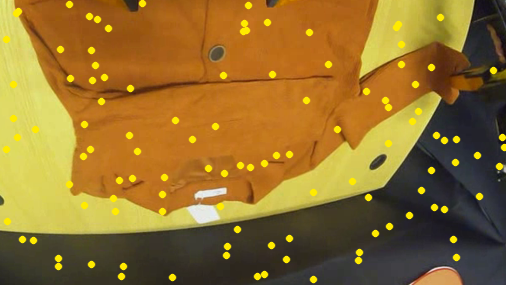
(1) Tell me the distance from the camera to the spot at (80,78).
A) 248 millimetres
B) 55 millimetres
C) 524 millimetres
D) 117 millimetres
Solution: A
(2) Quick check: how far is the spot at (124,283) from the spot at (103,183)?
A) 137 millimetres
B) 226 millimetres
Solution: B
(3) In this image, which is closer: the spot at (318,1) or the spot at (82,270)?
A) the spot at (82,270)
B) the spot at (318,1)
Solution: B
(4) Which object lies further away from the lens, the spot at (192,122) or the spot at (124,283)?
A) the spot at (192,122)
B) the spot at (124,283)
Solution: B
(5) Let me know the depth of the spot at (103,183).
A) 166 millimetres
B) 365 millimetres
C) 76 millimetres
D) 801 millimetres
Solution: B
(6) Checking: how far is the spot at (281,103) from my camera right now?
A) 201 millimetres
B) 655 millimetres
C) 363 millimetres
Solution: C
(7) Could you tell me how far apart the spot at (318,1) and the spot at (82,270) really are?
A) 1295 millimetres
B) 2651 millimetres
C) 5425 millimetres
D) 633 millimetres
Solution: D
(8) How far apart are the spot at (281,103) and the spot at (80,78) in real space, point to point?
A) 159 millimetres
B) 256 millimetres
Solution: B
